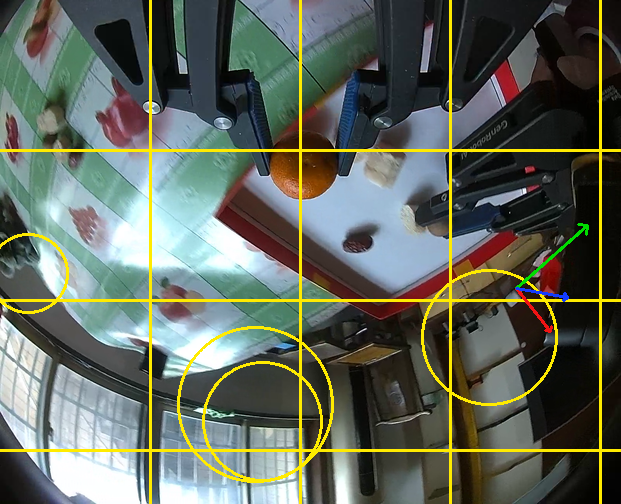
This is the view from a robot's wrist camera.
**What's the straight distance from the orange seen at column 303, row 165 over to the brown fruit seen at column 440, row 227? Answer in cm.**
roughly 12.3 cm

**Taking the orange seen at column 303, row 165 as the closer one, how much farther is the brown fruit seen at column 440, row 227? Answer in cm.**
roughly 6.1 cm

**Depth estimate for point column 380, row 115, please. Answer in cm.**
roughly 7.3 cm

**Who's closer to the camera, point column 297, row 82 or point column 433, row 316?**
point column 297, row 82

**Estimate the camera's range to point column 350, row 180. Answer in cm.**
roughly 19.9 cm

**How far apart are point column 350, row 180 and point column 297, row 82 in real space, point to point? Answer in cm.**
roughly 9.2 cm

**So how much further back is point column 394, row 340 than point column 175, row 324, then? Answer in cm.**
roughly 115.3 cm

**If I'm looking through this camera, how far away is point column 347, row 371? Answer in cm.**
roughly 158.5 cm

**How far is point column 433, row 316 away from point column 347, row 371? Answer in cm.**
roughly 76.2 cm

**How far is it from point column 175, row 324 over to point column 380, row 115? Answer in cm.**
roughly 40.2 cm

